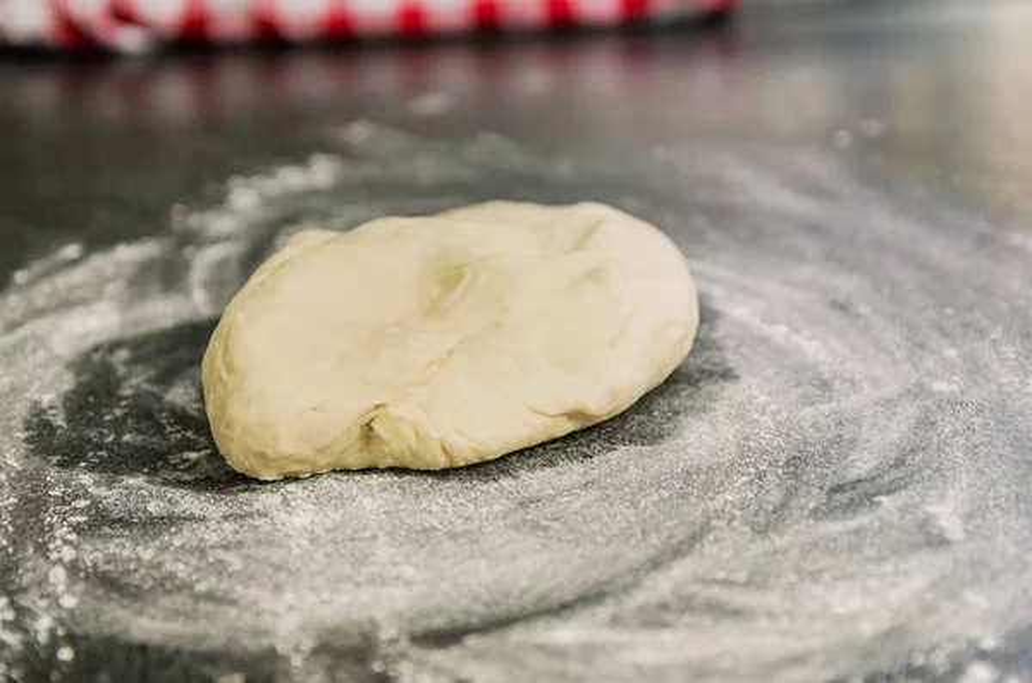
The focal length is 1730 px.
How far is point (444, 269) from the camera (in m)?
0.780
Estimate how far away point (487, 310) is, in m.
0.743
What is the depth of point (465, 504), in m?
0.692
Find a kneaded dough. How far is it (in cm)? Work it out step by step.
Position in the image: (444, 339)
Opposite edges: (207, 387), (692, 284)
Apparent size = sqrt((692 - 207)**2 + (387 - 284)**2) = 496 px
Real size ~ 21.0 cm
Depth = focal length * real size / apparent size = 1730 * 21.0 / 496 = 73.2 cm
